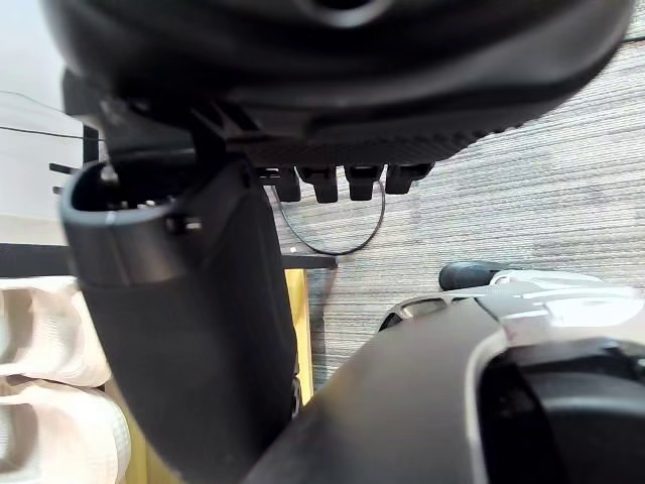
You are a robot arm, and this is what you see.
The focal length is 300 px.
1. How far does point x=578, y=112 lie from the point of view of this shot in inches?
18.7
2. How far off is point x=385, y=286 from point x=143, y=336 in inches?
22.8
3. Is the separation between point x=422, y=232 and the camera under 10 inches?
No.
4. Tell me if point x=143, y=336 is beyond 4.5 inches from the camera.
No.
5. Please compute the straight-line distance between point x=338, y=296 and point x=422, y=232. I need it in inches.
8.7
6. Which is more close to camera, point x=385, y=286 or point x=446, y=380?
point x=446, y=380
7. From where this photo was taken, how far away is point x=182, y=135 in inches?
1.9
